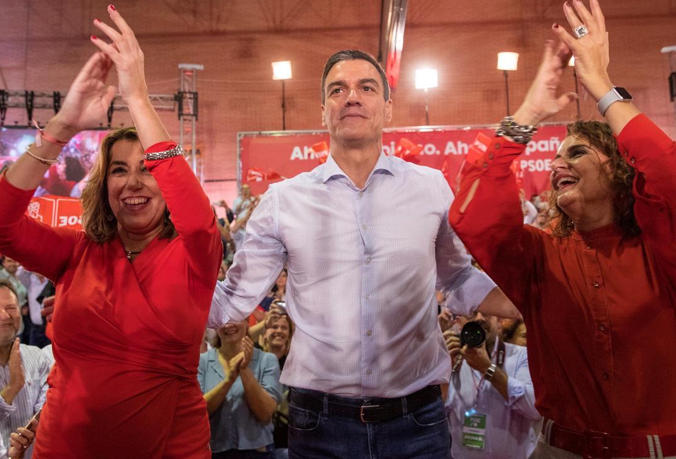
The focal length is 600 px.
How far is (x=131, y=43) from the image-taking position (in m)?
1.47

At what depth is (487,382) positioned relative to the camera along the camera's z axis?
3.39 meters

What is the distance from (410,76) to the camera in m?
10.9

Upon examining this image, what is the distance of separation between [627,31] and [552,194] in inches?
414

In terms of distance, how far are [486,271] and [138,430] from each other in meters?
0.98

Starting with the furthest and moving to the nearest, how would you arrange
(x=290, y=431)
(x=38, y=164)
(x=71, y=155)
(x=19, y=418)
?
(x=71, y=155)
(x=19, y=418)
(x=290, y=431)
(x=38, y=164)

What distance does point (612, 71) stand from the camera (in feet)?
34.4

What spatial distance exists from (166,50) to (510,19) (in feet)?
20.9

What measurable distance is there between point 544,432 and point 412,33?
10.5m

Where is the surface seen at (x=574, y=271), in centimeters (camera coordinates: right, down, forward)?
(63, 11, 161)

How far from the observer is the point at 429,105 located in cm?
1088

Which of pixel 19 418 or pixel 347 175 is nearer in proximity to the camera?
pixel 347 175

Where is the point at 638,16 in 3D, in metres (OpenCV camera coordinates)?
(5.37, -3.81, 10.76)

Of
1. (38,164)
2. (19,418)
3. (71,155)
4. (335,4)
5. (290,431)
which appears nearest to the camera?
(38,164)

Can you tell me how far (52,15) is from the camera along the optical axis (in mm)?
11086

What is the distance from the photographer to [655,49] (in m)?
10.7

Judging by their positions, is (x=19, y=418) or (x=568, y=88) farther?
(x=568, y=88)

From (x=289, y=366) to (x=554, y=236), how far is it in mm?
872

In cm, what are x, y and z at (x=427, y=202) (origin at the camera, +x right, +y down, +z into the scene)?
(27, -8, 182)

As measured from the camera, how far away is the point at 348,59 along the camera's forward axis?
192cm

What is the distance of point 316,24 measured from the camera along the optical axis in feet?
36.7

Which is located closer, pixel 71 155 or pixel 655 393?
pixel 655 393

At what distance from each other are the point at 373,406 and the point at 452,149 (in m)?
6.96
